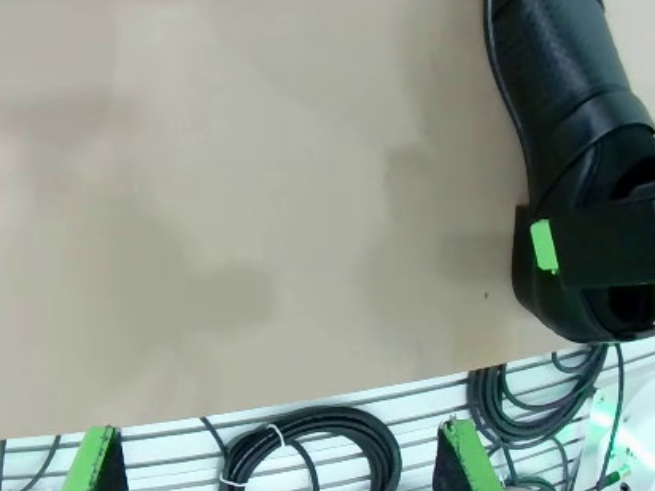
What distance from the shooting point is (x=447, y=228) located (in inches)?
13.58

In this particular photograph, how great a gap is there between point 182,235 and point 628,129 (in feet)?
0.795

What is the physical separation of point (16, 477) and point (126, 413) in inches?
9.15

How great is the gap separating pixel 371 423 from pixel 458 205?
0.262 meters

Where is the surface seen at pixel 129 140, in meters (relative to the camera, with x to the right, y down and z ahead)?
(-0.101, -0.055, 0.282)

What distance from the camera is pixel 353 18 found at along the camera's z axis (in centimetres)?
30.1

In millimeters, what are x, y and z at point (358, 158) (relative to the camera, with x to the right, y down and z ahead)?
(18, -49, 319)

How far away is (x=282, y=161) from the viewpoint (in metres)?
0.307

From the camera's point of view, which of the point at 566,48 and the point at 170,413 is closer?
the point at 566,48

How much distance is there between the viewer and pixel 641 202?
208 millimetres

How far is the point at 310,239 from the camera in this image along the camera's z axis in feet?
1.056

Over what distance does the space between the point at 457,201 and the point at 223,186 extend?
0.140m

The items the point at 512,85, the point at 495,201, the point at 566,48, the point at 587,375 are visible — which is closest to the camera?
the point at 566,48

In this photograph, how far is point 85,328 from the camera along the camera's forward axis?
0.968 ft

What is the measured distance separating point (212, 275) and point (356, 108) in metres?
0.122

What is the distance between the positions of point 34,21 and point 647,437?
2.313 ft

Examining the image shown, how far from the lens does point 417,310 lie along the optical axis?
0.351m

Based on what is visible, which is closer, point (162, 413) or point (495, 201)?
point (162, 413)

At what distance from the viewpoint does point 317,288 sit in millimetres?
329

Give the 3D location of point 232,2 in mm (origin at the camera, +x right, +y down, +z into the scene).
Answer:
(-47, -128, 281)

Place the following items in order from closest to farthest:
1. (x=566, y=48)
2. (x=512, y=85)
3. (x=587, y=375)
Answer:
(x=566, y=48) < (x=512, y=85) < (x=587, y=375)

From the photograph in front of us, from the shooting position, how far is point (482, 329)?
370mm

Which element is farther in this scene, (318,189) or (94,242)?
(318,189)
